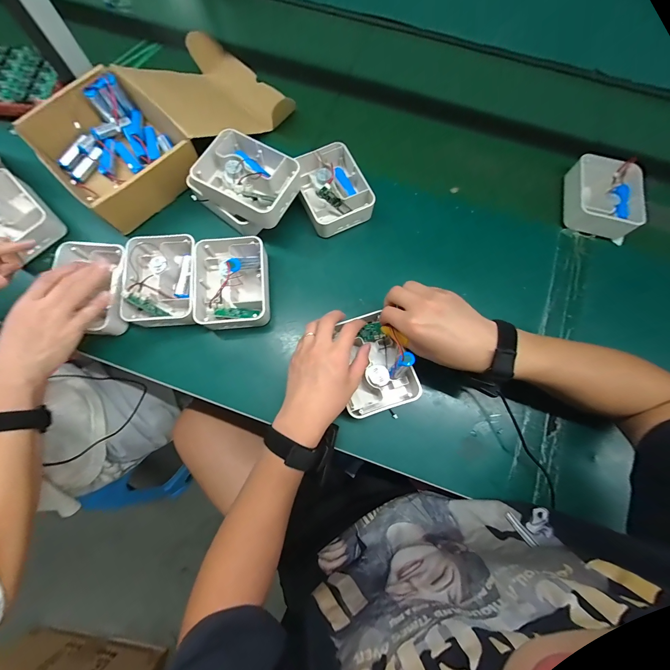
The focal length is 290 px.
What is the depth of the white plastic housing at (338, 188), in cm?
46.9
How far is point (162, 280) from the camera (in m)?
0.409
